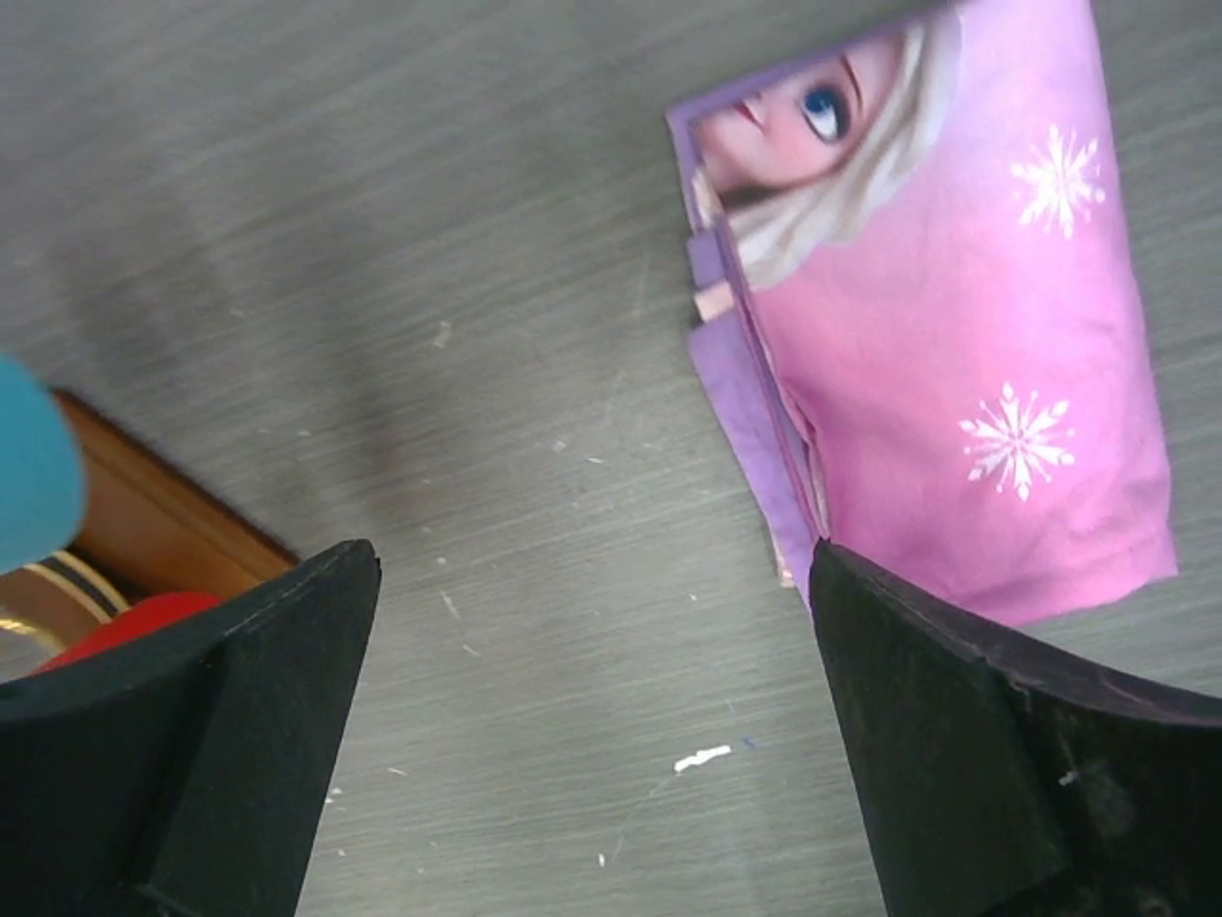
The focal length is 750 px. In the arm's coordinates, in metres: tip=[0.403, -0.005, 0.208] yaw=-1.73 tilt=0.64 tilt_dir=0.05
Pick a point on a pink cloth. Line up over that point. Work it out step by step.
Pink cloth: pixel (961, 363)
Where the gripper would land: (663, 402)
Offset right in the picture ≈ 0.114 m
Offset up in the picture ≈ 0.022 m
Picture right, in the arm's axes = (cos(yaw), sin(yaw)) = (cos(-1.73), sin(-1.73)) = (-0.159, -0.987)
Picture up, in the arm's axes = (-sin(yaw), cos(yaw)) = (0.987, -0.159)
Move = offset right × picture right + offset up × picture up = 0.114 × (-0.159, -0.987) + 0.022 × (0.987, -0.159) = (0.004, -0.116) m
New position = tip + move = (0.403, -0.005) + (0.004, -0.116) = (0.407, -0.121) m
Distance to move = √(0.004² + (-0.116)²) = 0.116 m
Already lined up (within 0.02 m)? 0.116 ≥ 0.02, so no
